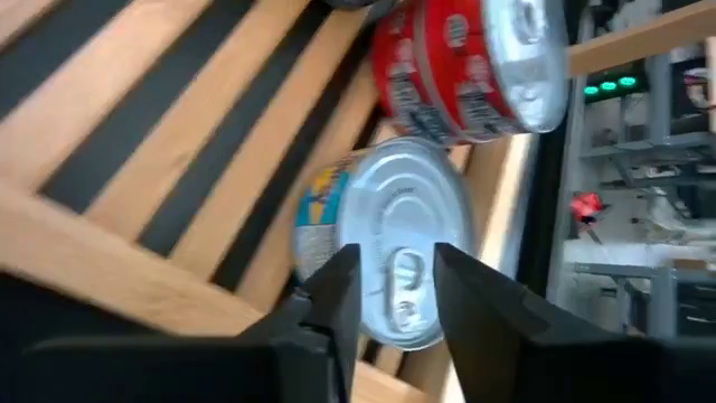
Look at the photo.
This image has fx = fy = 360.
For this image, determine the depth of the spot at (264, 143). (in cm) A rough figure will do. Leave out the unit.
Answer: 15
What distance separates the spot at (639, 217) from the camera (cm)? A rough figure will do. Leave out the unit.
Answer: 333
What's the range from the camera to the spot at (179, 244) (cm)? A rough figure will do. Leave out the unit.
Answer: 13
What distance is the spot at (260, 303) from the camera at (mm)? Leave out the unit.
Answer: 143
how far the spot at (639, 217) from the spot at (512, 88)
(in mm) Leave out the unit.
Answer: 4076
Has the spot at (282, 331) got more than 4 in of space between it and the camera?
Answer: no
